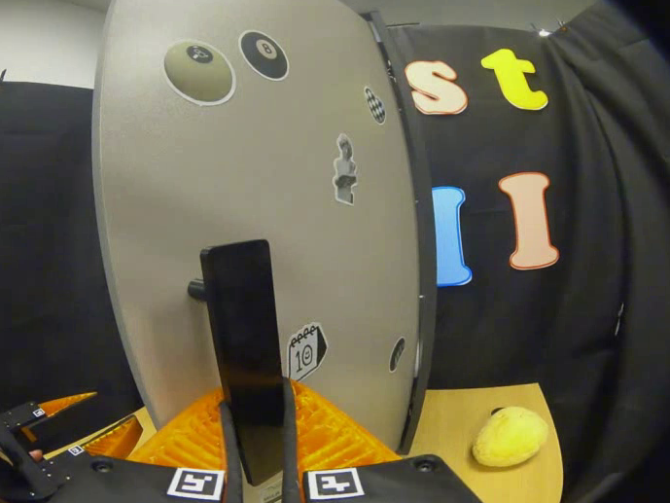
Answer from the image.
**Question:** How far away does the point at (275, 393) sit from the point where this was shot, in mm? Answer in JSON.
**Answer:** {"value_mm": 117}

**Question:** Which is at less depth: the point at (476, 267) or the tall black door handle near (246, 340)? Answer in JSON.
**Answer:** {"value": "tall black door handle near (246, 340)"}

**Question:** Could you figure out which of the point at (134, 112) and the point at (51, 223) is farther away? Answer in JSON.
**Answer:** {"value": "point at (51, 223)"}

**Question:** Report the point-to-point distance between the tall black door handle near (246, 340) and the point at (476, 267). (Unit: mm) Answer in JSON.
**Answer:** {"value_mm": 777}

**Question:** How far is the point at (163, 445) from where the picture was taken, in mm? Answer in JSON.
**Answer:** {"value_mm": 67}

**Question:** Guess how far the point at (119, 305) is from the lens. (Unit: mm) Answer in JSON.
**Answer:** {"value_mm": 85}

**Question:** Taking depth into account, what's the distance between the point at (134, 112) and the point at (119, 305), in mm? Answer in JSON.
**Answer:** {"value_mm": 82}

